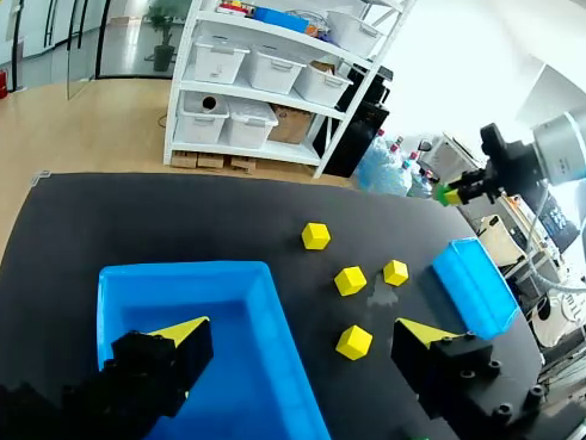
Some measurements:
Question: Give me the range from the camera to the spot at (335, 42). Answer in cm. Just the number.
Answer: 119.8

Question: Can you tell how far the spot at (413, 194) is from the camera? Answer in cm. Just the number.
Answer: 171.7

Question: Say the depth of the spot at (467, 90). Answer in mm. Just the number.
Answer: 2211

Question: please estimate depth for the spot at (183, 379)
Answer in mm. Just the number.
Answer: 77

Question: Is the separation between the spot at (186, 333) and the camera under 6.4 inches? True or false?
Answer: True

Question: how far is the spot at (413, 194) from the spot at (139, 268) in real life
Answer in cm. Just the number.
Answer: 185.4

